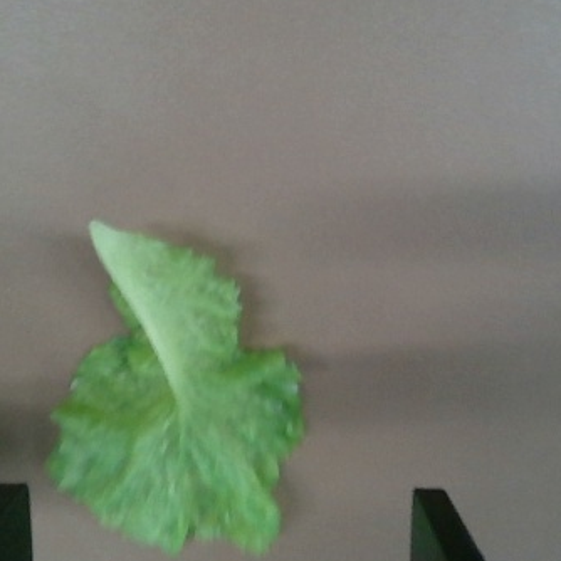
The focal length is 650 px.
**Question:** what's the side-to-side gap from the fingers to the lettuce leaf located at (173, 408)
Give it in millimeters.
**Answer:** It comes to 30 millimeters left.

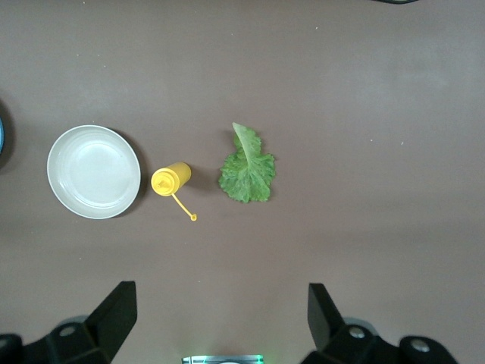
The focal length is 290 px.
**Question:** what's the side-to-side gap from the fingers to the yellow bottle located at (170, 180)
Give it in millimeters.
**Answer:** It comes to 107 millimeters left.

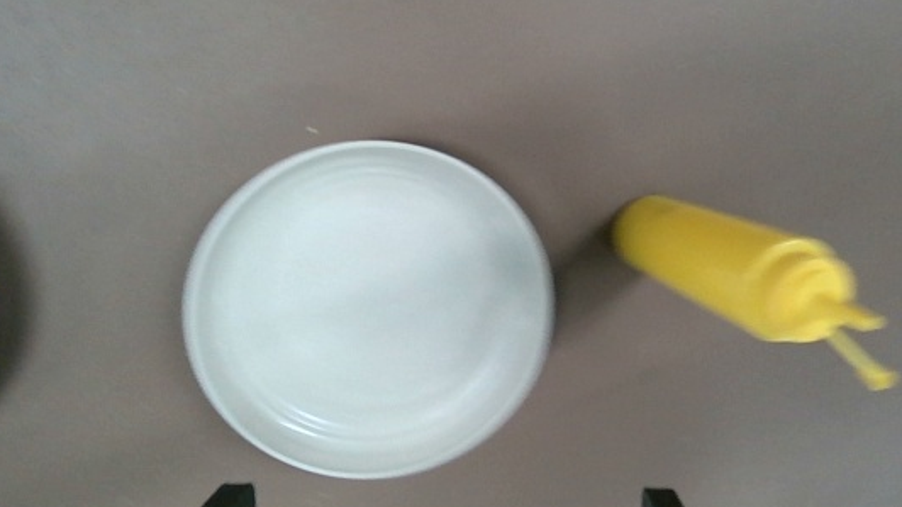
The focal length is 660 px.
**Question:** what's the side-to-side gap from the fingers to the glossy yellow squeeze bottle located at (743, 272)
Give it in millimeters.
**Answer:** It comes to 121 millimeters right.

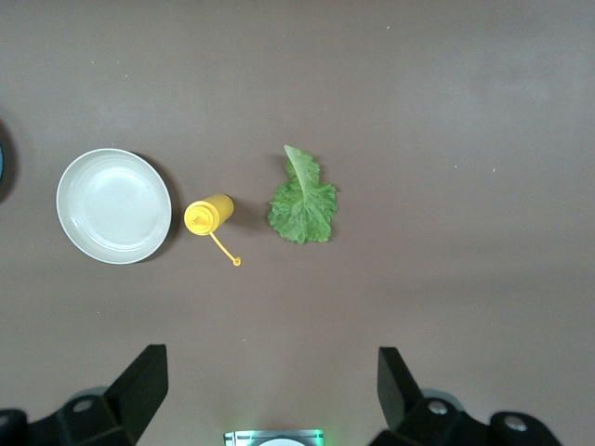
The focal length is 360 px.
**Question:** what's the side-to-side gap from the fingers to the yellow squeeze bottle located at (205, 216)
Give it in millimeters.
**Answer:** It comes to 111 millimeters left.

